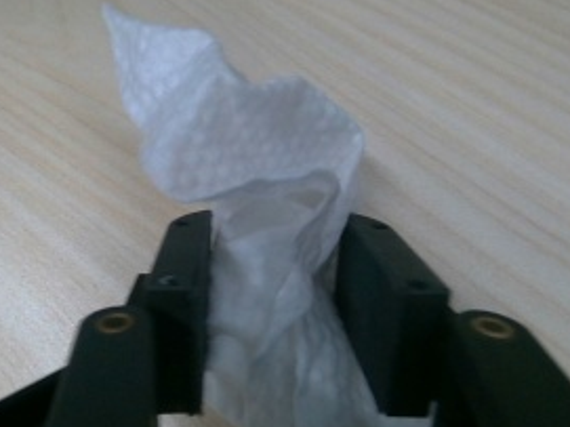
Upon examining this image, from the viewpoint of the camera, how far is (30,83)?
0.130 meters

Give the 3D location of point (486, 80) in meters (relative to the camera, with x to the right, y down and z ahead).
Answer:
(0.056, -0.037, 0.136)

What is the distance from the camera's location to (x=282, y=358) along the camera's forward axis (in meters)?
0.081

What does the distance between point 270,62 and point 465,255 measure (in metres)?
0.076

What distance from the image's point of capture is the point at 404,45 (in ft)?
0.456

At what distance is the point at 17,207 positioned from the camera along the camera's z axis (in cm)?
11.9

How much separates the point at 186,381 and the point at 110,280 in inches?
2.08

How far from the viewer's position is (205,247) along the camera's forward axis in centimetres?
8.2

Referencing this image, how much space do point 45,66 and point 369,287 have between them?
11.7cm

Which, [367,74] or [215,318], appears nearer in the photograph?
[215,318]

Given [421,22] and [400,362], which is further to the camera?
[421,22]

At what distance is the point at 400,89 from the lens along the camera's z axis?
134 millimetres

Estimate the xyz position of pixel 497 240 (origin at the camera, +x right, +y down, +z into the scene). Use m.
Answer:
(0.053, 0.007, 0.122)

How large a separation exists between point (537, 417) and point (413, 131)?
0.294 ft

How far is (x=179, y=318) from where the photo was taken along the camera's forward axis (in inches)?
2.71

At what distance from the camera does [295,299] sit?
0.083 metres

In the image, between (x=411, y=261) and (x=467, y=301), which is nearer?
(x=411, y=261)

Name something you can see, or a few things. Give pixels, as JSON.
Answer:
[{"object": "crumpled tissue", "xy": [259, 205]}]
